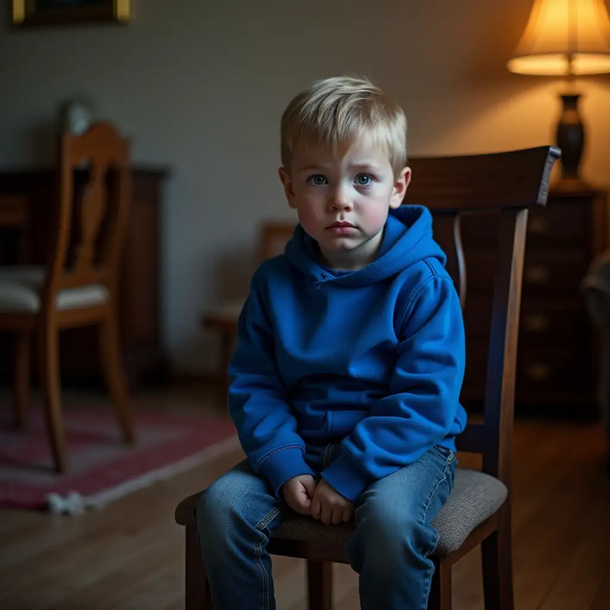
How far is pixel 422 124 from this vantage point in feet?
12.5

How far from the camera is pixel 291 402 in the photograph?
4.34 ft

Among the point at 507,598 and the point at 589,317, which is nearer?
the point at 507,598

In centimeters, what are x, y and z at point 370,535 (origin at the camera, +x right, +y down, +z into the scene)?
(8, 27, 109)

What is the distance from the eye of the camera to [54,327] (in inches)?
106

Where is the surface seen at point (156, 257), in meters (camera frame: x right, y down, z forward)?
(-0.66, -0.21, 4.20)

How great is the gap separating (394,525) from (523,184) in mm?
570

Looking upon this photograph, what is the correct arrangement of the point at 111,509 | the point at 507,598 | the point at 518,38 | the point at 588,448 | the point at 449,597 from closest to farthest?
the point at 449,597 < the point at 507,598 < the point at 111,509 < the point at 588,448 < the point at 518,38

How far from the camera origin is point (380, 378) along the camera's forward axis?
1238 millimetres

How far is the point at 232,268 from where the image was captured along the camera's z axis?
4.22 metres

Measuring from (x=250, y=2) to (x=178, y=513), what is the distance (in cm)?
321

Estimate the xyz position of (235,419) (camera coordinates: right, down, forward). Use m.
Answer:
(-0.10, 0.16, 1.31)

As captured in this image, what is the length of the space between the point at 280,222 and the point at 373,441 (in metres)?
2.97

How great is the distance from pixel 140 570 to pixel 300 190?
41.9 inches

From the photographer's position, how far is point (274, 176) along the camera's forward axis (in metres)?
4.09

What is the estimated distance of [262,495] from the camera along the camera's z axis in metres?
1.20

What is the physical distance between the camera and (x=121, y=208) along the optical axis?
3002 millimetres

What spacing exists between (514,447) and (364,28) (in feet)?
6.09

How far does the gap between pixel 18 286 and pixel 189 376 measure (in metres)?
1.65

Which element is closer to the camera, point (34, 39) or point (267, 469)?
point (267, 469)

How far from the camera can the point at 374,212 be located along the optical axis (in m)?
1.25

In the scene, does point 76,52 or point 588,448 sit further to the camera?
point 76,52

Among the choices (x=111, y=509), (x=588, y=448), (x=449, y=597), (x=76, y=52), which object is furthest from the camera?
(x=76, y=52)
